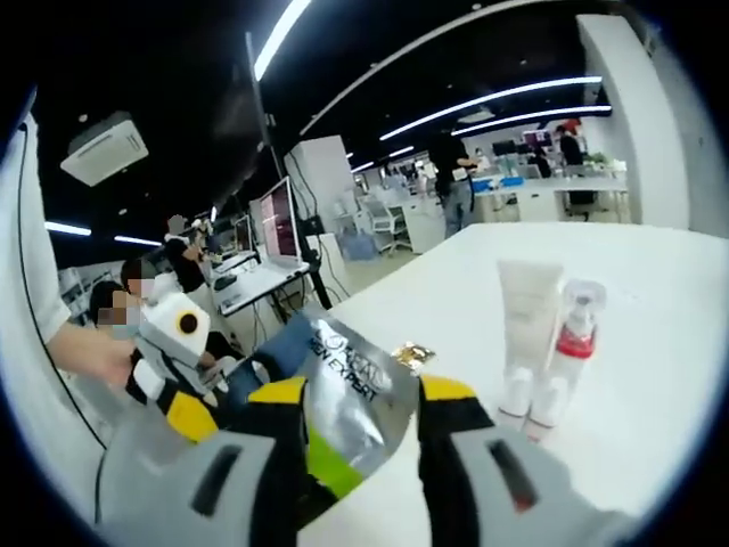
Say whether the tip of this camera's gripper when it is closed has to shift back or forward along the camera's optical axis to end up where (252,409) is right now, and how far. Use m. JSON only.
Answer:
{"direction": "back", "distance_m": 0.052}

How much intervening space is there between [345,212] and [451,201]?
7.664ft

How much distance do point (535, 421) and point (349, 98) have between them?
4.34m

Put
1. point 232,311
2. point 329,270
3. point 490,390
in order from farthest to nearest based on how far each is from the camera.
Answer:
1. point 329,270
2. point 232,311
3. point 490,390

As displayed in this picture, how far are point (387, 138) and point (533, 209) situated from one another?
392.5cm

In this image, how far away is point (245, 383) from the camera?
0.466 ft

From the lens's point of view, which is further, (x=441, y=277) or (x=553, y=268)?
(x=441, y=277)

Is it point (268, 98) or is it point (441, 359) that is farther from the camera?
point (268, 98)

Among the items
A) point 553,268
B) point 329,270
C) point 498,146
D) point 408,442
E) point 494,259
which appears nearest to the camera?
point 553,268

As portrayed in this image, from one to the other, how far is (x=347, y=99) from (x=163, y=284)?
4.23 m

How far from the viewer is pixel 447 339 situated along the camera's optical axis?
1.259ft

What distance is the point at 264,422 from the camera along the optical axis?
69 mm

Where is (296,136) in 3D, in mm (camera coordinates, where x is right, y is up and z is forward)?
(-1331, 2755, 4145)

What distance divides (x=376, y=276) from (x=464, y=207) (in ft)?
4.32

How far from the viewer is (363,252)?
12.278 ft

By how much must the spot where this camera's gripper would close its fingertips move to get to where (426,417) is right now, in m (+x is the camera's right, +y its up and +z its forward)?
(0.011, 0.004, -0.057)

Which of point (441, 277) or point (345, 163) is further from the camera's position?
point (345, 163)

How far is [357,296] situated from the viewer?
26.80 inches

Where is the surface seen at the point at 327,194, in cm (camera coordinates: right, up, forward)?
(-68.3, 152.0, 445.2)

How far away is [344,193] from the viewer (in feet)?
13.85

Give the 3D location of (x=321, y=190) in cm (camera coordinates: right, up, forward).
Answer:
(-79.1, 158.1, 440.9)

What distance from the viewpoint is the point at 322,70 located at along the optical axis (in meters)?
2.21

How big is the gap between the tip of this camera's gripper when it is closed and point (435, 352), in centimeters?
26.7

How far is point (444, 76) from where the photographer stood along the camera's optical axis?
2.70 meters

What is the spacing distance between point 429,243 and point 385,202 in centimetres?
96.6

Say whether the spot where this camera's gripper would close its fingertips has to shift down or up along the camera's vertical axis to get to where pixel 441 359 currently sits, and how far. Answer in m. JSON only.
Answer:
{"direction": "down", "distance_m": 0.081}

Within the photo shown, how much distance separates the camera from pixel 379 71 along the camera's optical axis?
8.200 feet
